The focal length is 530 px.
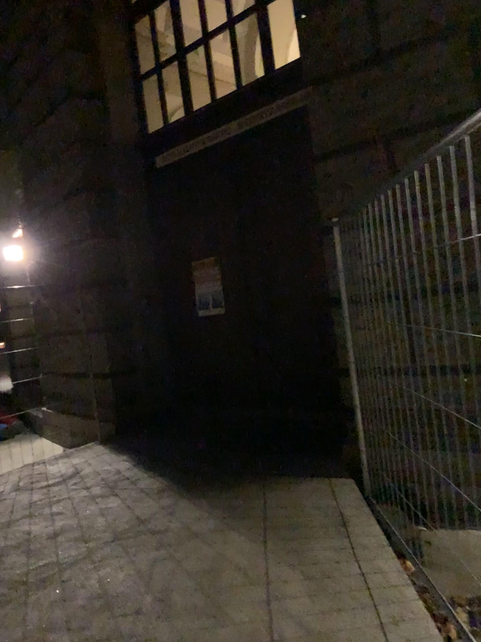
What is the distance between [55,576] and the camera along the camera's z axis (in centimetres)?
277

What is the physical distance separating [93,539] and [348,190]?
274 cm

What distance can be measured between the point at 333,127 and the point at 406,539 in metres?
2.62

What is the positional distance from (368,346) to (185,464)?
6.50 feet

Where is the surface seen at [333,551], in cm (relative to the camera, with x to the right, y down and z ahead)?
(46, 117, 264)

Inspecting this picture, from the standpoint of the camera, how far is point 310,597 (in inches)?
91.3

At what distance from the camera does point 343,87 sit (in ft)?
11.8

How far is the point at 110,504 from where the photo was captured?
11.9ft

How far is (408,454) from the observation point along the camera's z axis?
250cm

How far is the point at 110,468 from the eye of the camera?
438 centimetres

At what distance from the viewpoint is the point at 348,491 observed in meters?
3.31

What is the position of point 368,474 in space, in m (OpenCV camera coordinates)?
(0.79, 0.98, 3.26)

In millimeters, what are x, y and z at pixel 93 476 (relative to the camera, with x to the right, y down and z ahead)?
(-1165, 1290, 4246)

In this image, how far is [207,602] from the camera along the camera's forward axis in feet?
7.80

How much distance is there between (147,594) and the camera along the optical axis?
8.20ft

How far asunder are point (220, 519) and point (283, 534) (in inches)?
17.9
